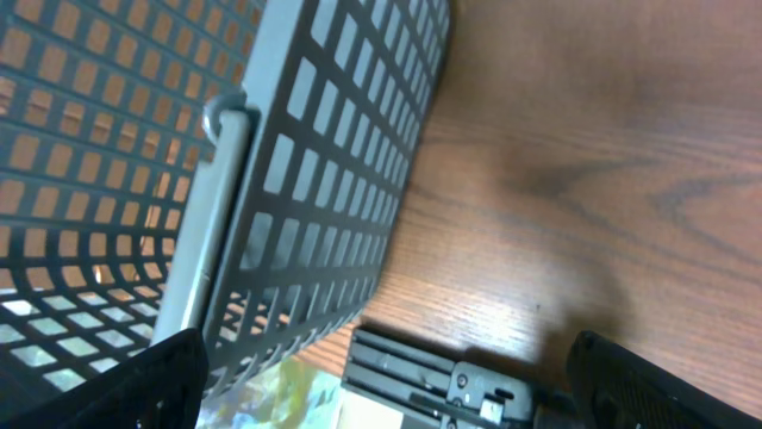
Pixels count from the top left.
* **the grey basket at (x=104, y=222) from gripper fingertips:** 30.9 centimetres.
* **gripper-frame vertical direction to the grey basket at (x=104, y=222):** Down.
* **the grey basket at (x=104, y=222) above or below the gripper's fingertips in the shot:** Above.
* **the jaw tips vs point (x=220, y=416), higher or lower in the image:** Higher.
